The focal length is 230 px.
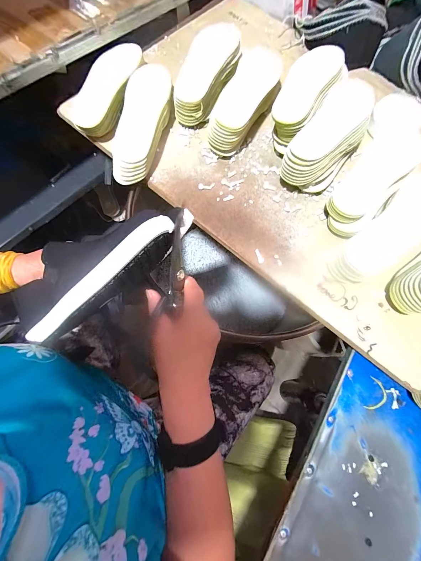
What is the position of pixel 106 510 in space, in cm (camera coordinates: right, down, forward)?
(-7.7, 17.0, 17.1)

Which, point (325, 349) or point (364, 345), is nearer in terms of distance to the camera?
point (364, 345)

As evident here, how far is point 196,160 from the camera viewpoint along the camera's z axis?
477 mm

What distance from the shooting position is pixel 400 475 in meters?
0.38

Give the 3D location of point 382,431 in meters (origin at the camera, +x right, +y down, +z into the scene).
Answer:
(0.294, 0.258, 0.396)

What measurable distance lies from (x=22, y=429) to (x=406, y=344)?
0.52m

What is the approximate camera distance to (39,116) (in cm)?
65.7

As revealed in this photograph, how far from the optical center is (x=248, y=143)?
0.49m

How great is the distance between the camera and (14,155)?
2.298 ft

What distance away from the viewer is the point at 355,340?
0.39 metres

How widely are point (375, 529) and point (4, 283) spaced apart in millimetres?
633

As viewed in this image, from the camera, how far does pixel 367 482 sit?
374 millimetres

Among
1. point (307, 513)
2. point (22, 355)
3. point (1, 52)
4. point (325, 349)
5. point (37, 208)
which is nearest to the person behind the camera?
point (22, 355)

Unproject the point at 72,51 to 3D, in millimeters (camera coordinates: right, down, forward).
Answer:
(-269, -446, 450)

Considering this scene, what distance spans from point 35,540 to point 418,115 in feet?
2.64

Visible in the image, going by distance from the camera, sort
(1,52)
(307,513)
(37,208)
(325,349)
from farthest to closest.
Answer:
(325,349) → (37,208) → (1,52) → (307,513)

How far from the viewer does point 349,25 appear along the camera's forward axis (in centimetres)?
51.2

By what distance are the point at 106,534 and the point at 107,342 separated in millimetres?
344

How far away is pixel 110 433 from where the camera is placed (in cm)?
21.9

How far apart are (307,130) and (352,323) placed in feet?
1.15

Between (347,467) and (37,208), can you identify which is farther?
(37,208)

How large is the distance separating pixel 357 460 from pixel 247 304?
1.756 ft

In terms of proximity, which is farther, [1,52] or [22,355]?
[1,52]
